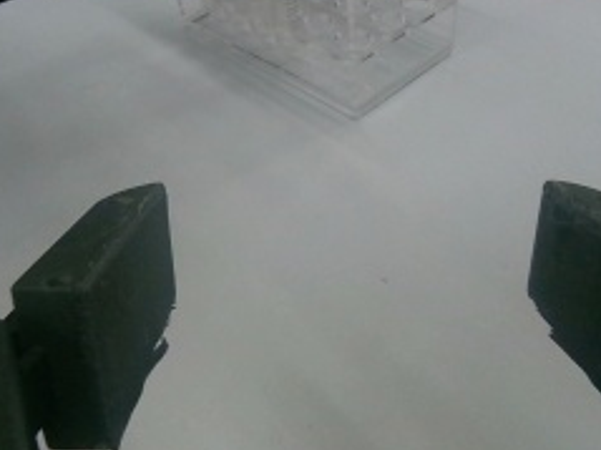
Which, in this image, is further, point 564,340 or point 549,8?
point 549,8

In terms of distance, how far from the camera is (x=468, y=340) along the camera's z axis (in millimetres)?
190

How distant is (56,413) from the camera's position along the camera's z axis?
0.241 ft

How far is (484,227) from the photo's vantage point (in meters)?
0.222

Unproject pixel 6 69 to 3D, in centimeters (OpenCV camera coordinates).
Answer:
(-18.4, -9.7, 34.4)

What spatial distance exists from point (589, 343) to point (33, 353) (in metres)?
0.082

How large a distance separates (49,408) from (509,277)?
0.174 metres

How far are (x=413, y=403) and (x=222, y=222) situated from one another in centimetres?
11.1

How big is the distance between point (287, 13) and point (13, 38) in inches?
8.20

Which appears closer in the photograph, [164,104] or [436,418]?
[436,418]

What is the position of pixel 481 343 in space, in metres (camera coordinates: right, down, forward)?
(0.063, 0.041, 0.189)

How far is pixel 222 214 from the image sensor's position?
0.242m

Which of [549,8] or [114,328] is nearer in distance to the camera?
[114,328]

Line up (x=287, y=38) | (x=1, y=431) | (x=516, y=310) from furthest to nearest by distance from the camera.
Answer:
1. (x=287, y=38)
2. (x=516, y=310)
3. (x=1, y=431)

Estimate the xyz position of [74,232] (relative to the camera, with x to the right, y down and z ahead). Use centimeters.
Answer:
(-3.4, 0.1, 8.4)

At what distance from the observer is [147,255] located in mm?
89

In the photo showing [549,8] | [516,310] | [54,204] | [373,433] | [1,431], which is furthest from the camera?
[549,8]

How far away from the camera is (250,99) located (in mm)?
298

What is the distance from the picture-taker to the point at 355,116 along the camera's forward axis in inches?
10.97

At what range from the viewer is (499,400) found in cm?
17.4

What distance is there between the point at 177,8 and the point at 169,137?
0.141 metres

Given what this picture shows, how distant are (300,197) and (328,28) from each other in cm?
8.5

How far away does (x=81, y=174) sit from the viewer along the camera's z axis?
269 millimetres
